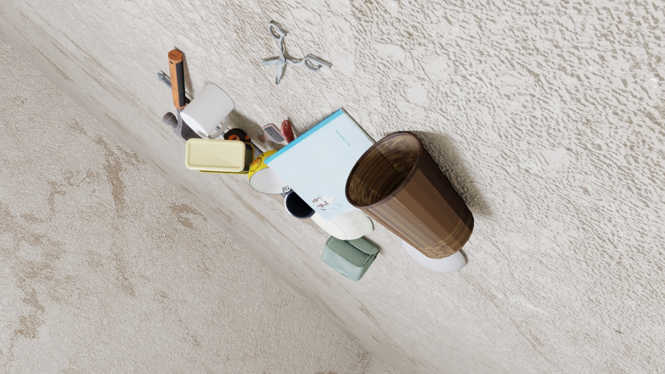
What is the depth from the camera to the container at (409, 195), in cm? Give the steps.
Opposite edges: (362, 155), (472, 231)
Physical size parallel to the image plane ≈ 20.0 cm
Size in pixels = √((472 - 362)² + (231 - 155)²) = 134 px
Focal length ≈ 480 px
Depth = focal length · physical size / size in pixels = 480 · 20.0 / 134 = 71.6 cm
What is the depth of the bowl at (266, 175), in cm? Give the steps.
Opposite edges: (270, 150), (270, 194)
Physical size parallel to the image plane ≈ 10.0 cm
Size in pixels = 194 - 150 = 44 px
Depth = focal length · physical size / size in pixels = 480 · 10.0 / 44 = 109.1 cm
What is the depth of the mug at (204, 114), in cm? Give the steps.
Opposite edges: (228, 94), (193, 130)
Physical size parallel to the image plane ≈ 11.0 cm
Size in pixels = √((228 - 193)² + (130 - 94)²) = 50 px
Depth = focal length · physical size / size in pixels = 480 · 11.0 / 50 = 105.6 cm
